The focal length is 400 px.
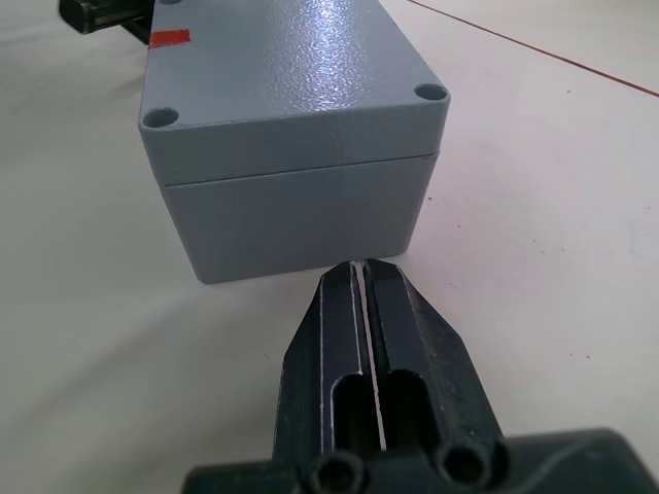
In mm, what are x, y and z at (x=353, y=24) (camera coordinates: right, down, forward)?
(7, -62, 110)

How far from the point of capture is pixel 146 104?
81mm

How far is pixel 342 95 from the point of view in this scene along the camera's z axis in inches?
3.38

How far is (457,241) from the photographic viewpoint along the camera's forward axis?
0.421ft

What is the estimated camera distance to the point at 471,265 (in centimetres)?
12.3

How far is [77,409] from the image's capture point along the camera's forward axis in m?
0.095

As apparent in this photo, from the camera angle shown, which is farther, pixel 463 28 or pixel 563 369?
pixel 463 28

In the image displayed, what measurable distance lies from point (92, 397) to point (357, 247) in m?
0.077

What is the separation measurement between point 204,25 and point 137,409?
0.335ft

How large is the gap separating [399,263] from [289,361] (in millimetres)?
58

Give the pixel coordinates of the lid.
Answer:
[300,72]

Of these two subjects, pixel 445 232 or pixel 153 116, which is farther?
pixel 445 232

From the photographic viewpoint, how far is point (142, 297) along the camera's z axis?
11.3cm

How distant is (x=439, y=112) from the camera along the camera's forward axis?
0.088 meters

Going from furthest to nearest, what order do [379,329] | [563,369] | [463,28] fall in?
1. [463,28]
2. [563,369]
3. [379,329]

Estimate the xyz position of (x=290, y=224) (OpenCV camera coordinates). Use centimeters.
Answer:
(-1.0, -0.6, 10.4)

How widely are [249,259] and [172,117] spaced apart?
0.044 metres

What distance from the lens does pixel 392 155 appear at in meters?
0.094
